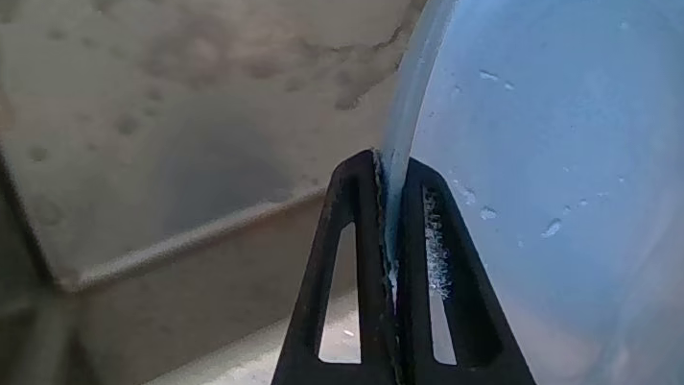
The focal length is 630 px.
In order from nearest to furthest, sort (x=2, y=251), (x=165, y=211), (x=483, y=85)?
1. (x=483, y=85)
2. (x=2, y=251)
3. (x=165, y=211)

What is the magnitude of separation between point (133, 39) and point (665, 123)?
350 mm

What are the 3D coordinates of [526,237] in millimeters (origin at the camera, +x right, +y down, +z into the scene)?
(51, 12, 174)

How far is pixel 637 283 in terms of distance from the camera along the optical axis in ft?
0.66

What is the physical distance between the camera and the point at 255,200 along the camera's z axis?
1.536 ft

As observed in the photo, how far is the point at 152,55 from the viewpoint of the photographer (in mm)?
434

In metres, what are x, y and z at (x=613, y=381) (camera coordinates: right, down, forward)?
(0.086, 0.060, 0.197)

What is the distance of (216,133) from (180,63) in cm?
5.6

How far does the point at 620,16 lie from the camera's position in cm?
17.3

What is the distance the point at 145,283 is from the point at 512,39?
331 mm

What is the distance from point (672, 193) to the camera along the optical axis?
0.20 metres

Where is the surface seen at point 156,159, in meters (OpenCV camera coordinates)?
(-0.131, -0.024, 0.436)

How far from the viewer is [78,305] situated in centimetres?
40.0

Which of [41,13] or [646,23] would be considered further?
[41,13]

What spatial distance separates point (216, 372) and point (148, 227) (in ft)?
0.68

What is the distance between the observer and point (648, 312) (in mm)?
203

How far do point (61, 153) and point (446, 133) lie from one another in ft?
1.10

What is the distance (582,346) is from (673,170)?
63 mm

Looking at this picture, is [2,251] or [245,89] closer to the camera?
[2,251]

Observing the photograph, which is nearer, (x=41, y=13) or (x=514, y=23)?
(x=514, y=23)

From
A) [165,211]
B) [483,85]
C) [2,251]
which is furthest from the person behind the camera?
[165,211]

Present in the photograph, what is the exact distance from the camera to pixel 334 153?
0.49 meters

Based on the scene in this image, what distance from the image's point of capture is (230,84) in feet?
1.50
